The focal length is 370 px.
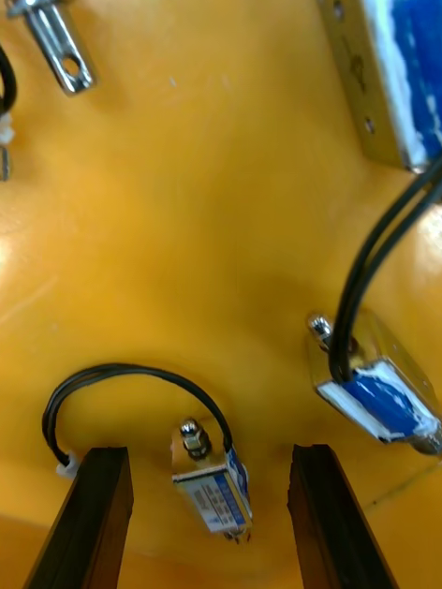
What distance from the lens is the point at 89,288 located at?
7.3cm

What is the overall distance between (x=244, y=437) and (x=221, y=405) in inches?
0.59

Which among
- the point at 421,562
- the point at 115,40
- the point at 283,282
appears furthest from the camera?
the point at 421,562

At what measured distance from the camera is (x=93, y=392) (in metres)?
0.088

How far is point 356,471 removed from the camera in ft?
0.376

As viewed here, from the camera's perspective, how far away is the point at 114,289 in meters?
0.073

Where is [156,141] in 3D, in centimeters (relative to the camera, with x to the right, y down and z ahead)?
(-1.0, -2.5, 5.9)

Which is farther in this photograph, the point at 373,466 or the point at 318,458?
the point at 373,466

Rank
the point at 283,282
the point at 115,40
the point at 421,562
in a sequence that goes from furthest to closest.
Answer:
1. the point at 421,562
2. the point at 283,282
3. the point at 115,40

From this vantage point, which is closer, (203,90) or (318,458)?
(203,90)

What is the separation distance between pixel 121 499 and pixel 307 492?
44 mm

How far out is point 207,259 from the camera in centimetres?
7.1

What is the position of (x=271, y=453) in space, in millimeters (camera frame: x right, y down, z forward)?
(14, 45, 106)

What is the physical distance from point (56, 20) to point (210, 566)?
0.558ft

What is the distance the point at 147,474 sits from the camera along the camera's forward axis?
0.353ft

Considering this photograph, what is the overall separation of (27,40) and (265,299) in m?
0.059

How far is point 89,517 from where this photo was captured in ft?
0.255

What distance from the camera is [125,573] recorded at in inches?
4.98

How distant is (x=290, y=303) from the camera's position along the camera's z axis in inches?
3.08

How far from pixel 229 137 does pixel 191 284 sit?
29 millimetres

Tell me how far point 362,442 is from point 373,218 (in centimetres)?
6.9

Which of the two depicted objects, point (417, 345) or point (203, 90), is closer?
point (203, 90)

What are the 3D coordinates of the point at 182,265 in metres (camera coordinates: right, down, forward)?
(-0.008, -0.006, 0.071)
